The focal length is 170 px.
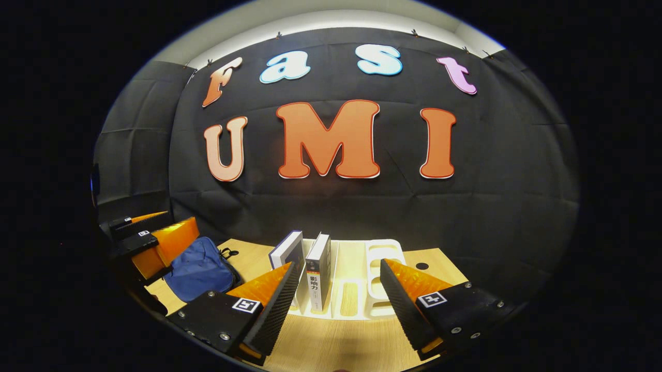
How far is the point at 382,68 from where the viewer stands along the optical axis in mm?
449

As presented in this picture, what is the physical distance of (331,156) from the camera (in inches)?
21.52

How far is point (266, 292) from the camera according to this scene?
0.088 meters

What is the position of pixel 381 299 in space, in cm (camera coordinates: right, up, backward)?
(10.2, -25.7, -26.3)

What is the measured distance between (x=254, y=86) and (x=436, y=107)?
74.2 centimetres

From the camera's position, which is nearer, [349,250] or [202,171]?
[349,250]

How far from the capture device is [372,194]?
0.574 m

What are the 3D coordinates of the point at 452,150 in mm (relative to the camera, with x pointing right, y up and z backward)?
(448, 169, -488)

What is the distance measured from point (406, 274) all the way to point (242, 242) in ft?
2.947

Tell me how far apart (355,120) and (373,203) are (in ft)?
1.096

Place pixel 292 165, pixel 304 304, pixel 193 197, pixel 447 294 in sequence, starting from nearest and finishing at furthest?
pixel 447 294
pixel 304 304
pixel 292 165
pixel 193 197

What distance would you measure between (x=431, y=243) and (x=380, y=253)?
1.214 feet

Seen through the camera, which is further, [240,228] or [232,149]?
[240,228]

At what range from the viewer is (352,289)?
1.468 ft

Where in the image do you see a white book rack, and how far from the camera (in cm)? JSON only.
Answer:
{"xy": [385, 253], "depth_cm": 41.7}

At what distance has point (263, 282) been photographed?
0.335ft

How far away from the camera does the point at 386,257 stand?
0.397 m

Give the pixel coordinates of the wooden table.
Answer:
(336, 341)

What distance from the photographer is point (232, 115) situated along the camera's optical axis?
550 mm

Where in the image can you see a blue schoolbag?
(199,268)
